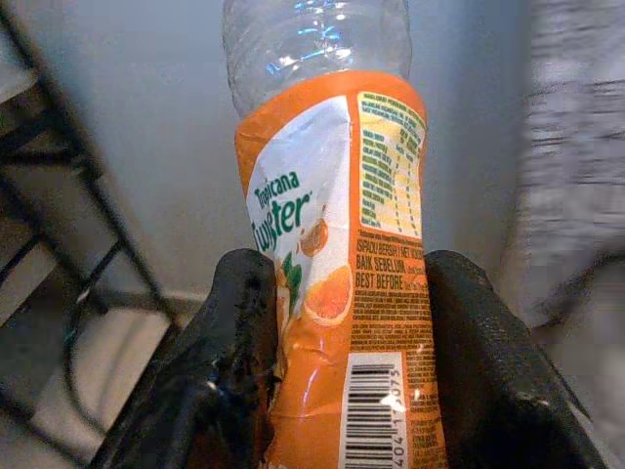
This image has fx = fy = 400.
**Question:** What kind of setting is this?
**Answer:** Indoors, in front of a plain pale wall

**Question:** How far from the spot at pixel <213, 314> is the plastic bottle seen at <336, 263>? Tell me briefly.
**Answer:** roughly 0.024 m

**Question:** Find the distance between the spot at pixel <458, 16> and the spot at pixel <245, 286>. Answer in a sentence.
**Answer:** That's roughly 0.467 m.

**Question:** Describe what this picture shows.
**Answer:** A clear plastic bottle with an orange Tropicana Twister label is held between two black gripper fingers, with a blurry room behind it.

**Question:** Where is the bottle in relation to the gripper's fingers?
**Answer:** The bottle is between the two black gripper fingers.

